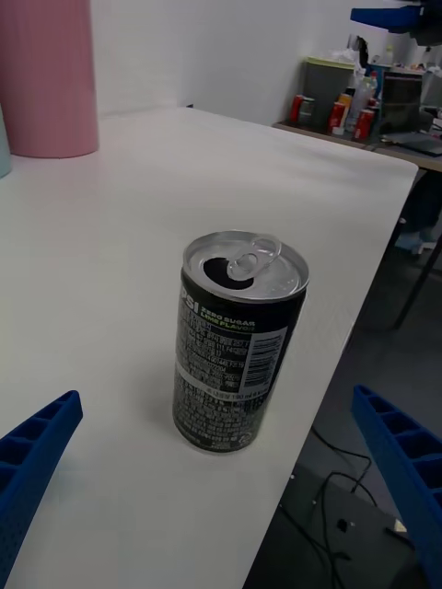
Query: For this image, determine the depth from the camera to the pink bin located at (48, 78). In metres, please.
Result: 0.465
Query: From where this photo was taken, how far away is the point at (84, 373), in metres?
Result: 0.221
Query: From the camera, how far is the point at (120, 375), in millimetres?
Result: 223
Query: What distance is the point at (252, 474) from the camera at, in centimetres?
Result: 18.2
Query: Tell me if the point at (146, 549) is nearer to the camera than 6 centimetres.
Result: no
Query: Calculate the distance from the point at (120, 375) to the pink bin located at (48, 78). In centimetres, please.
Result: 44.1
